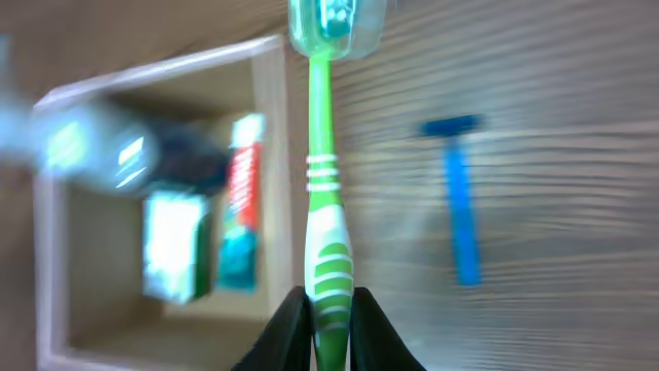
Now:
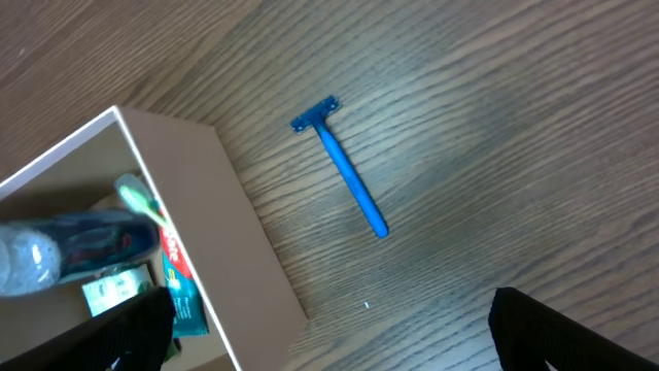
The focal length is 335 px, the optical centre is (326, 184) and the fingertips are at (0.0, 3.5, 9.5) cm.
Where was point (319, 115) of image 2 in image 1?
[453, 129]
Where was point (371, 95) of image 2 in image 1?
[518, 131]
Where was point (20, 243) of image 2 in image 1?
[132, 130]
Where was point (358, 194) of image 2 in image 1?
[462, 229]
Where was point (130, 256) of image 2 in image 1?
[204, 186]
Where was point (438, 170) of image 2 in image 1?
[559, 243]
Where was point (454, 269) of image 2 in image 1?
[530, 354]
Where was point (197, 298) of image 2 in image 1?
[251, 254]
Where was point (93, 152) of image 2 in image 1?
[218, 77]
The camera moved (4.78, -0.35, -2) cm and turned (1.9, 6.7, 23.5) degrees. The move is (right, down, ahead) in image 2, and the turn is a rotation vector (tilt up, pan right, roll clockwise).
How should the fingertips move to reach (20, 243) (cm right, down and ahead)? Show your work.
Same point in image 1: (132, 130)
Lens distortion: small
Corrected for the turn = (132, 130) rotated by (-1.9, -6.7, -23.5) degrees = (73, 234)
Disparity in x = 73 - 20 = 53 px
Pixels from centre = 73 - 326 = -253 px
Depth = (focal length * move right - pixels from centre * move ahead) / disparity = (335 * 4.78 - (-253) * (-2)) / 53 = (1601.3 - 506) / 53 = 1095.3 / 53 = 20.7 cm
Right of the camera ~ -19.2 cm
Down from the camera ~ 3.7 cm
From the fingertips = (right, down, depth) - fingertips = (-19.2, 3.7, 20.7) - (0.0, 3.5, 9.5) = (-19.2, 0.2, 11.2) cm
Would closing now pinch that exact spot? no
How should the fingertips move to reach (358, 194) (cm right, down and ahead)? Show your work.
Same point in image 1: (462, 229)
Lens distortion: small
Corrected for the turn = (462, 229) rotated by (-1.9, -6.7, -23.5) degrees = (428, 190)
Disparity in x = 428 - 358 = 70 px
Pixels from centre = 428 - 326 = 102 px
Depth = (focal length * move right - pixels from centre * move ahead) / disparity = (335 * 4.78 - 102 * (-2)) / 70 = (1601.3 - (-204)) / 70 = 1805.3 / 70 = 25.8 cm
Right of the camera = (x - centre x) * depth / focal length = (358 - 326) * 25.8 / 335 = 2.5 cm
Down from the camera = (y - centre y) * depth / focal length = (194 - 184) * 25.8 / 335 = 0.8 cm
From the fingertips = (right, down, depth) - fingertips = (2.5, 0.8, 25.8) - (0.0, 3.5, 9.5) = (2.5, -2.7, 16.3) cm
Would closing now pinch that exact spot? no
